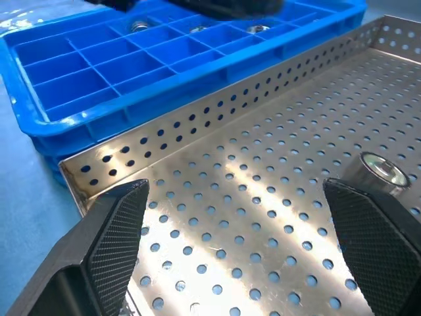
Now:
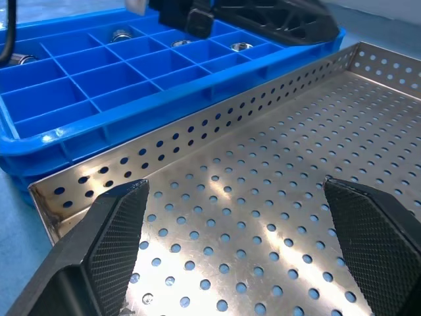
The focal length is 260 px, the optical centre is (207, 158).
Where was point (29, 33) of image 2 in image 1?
[56, 29]
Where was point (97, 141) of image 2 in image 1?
[119, 122]
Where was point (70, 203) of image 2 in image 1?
[96, 181]
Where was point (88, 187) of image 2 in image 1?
[111, 166]
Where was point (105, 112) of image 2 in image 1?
[125, 96]
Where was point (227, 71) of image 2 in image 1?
[242, 52]
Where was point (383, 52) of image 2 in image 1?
[410, 24]
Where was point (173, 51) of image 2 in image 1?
[190, 38]
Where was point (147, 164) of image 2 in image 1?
[165, 145]
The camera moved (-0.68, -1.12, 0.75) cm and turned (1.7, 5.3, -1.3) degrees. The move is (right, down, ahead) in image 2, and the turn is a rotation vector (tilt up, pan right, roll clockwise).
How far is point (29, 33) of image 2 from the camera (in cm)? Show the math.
In image 1: (56, 29)
Lens distortion: small
Corrected for the turn = (56, 29) rotated by (-1.7, -5.3, 1.3) degrees = (28, 27)
Parallax in y = 27 - 33 = -6 px, too small to triangulate
Depth ≈ 29.9 cm
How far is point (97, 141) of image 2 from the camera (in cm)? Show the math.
In image 1: (119, 122)
Lens distortion: small
Corrected for the turn = (119, 122) rotated by (-1.7, -5.3, 1.3) degrees = (92, 126)
Parallax in y = 126 - 141 = -15 px
Pixels from centre = 126 - 158 = -32 px
Depth = (focal length · move down - pixels from centre · move ahead) / parallax = (260 · (-1.12) - (-32) · 0.75) / (-15) = (-291.2 - (-24)) / (-15) = -267.2 / (-15) = 17.8 cm
